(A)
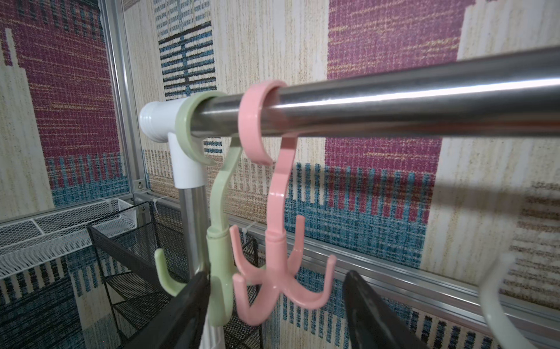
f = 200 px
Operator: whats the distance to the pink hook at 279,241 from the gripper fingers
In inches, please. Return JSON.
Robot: {"value_in": 0.7}
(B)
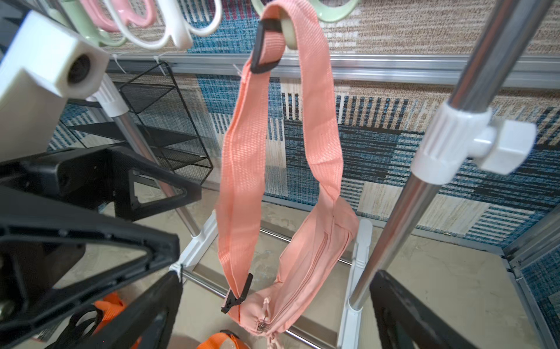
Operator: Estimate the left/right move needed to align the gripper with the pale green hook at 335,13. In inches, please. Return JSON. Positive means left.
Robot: {"left_in": -3.6}
